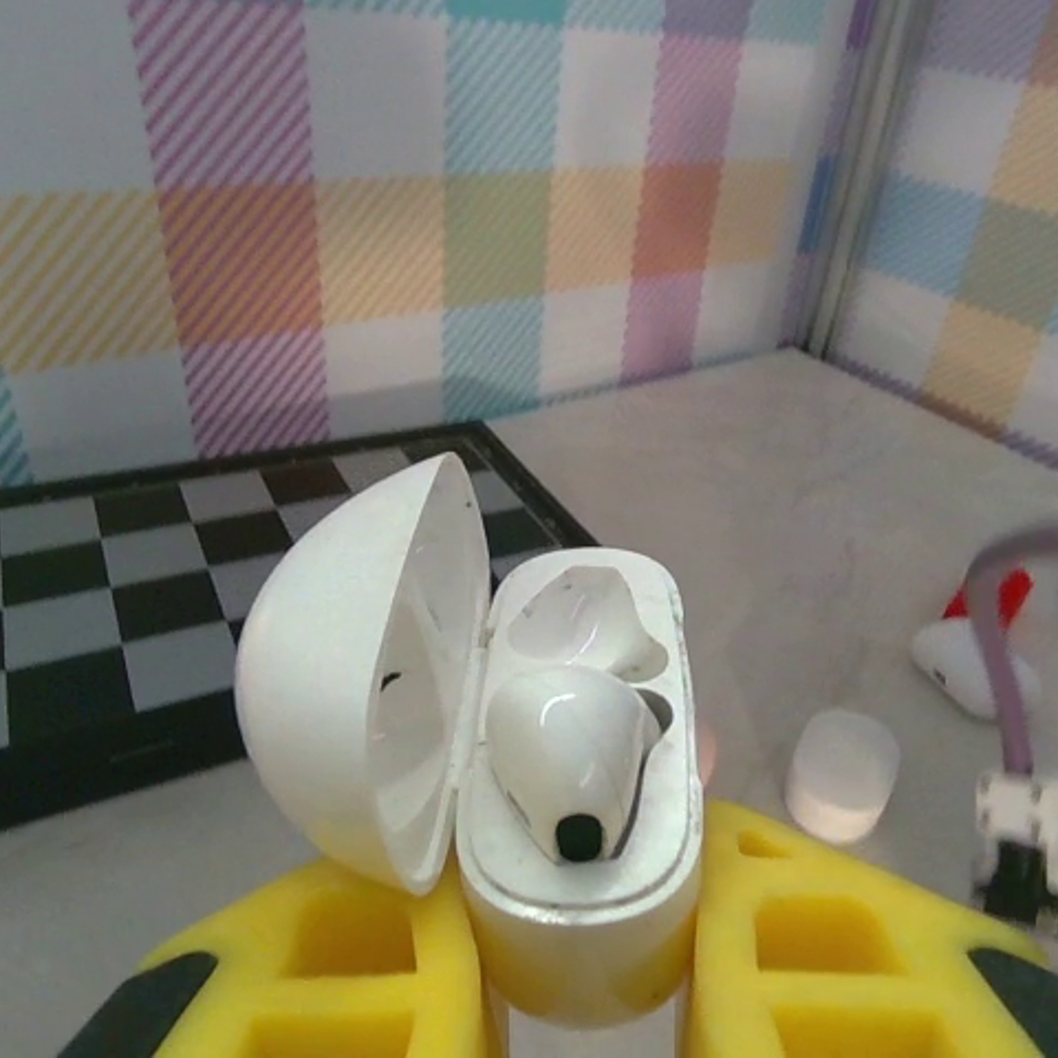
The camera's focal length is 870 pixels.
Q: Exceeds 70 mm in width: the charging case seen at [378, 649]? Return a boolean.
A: False
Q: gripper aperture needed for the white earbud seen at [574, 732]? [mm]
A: ~13 mm.
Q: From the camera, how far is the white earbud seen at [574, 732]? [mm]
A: ~65 mm.
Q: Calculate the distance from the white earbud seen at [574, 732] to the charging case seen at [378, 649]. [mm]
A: ~16 mm.
